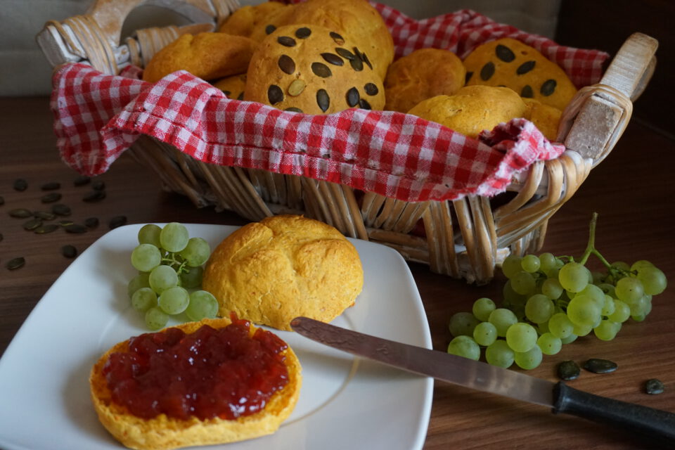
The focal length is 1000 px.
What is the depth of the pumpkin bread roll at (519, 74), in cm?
60.0
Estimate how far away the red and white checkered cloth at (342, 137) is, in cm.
50.4
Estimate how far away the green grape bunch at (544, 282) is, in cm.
49.5
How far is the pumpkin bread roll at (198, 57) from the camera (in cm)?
59.5
